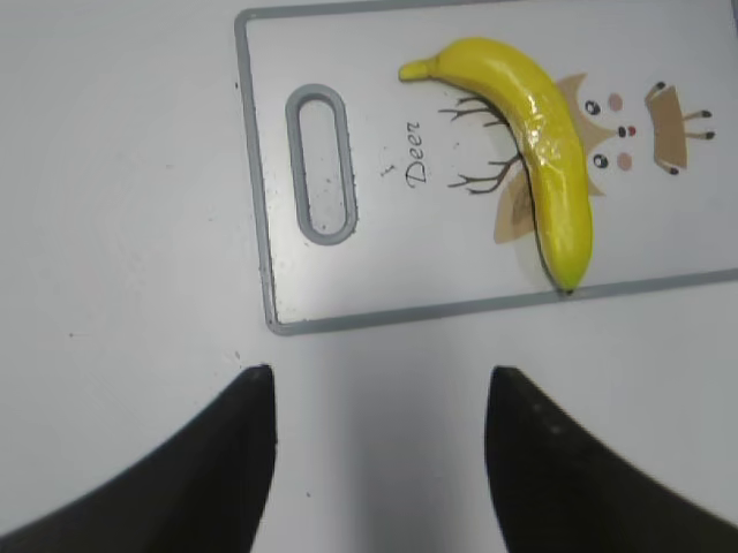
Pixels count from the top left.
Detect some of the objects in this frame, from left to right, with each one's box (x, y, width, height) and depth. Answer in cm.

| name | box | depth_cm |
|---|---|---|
| white cutting board | [236, 0, 502, 333] | 39.1 |
| yellow banana | [399, 38, 194, 253] | 35.3 |

